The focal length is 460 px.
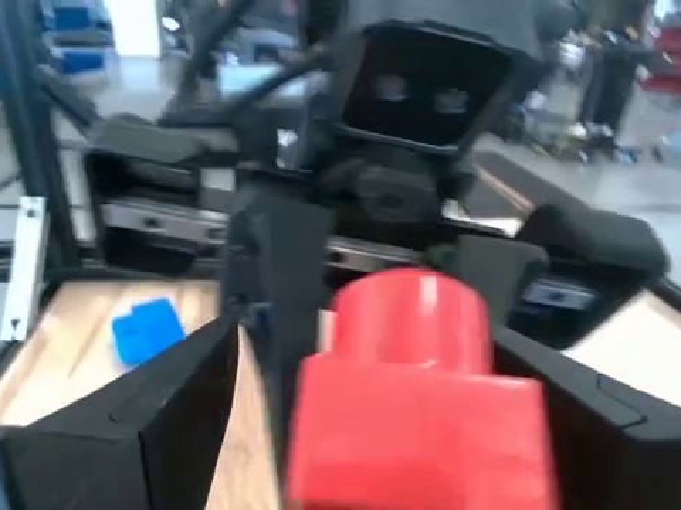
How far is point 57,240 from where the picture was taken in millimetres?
498

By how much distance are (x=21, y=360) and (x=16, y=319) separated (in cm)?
5.7

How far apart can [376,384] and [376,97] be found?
94 mm

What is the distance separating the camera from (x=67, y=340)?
0.43m

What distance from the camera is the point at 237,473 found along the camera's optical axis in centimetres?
32.4

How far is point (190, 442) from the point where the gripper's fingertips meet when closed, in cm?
4.7

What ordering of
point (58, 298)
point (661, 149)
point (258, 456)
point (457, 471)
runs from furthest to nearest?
point (661, 149), point (58, 298), point (258, 456), point (457, 471)

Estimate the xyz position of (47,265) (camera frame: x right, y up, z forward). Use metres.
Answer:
(-0.343, -0.012, 0.506)

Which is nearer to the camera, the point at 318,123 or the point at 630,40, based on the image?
the point at 318,123

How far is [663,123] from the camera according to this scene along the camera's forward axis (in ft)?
14.77

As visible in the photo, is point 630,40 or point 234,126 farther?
point 630,40

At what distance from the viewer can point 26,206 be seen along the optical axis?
1.526 feet

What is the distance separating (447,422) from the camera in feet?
0.21

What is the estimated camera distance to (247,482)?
0.32 metres

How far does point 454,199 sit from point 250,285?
0.246 ft

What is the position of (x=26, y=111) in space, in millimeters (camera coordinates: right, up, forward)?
(-313, 144, 428)

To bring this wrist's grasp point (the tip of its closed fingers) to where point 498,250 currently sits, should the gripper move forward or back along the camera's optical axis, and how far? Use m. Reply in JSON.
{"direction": "forward", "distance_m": 0.031}

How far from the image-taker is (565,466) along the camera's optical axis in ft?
0.23

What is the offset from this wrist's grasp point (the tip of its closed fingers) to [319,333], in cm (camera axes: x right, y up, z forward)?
(-0.8, -0.1, 0.9)

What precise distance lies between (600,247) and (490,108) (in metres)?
0.06

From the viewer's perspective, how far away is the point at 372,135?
14.7cm

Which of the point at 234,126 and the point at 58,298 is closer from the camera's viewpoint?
the point at 58,298

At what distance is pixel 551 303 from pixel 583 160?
4.82 m

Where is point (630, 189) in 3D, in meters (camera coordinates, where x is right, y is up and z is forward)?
(2.251, 0.515, 3.715)

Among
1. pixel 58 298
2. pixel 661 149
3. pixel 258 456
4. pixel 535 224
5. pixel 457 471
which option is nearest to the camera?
pixel 457 471

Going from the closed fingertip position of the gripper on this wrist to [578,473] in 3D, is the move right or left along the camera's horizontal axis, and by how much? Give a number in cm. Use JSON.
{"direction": "right", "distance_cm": 3.2}
